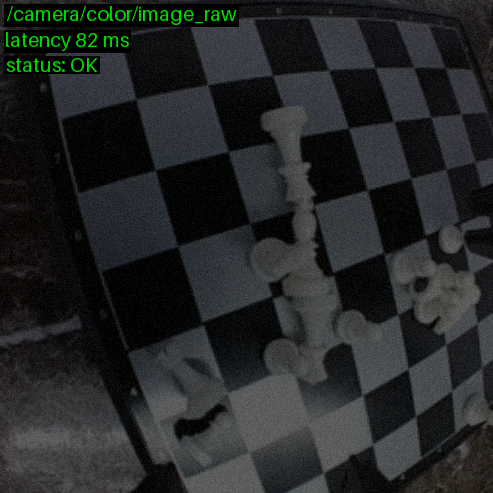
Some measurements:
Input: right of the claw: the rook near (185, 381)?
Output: no
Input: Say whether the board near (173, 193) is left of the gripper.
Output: yes
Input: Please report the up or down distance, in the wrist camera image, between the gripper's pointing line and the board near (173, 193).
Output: up by 2.2 inches
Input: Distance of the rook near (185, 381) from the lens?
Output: 5.6 inches
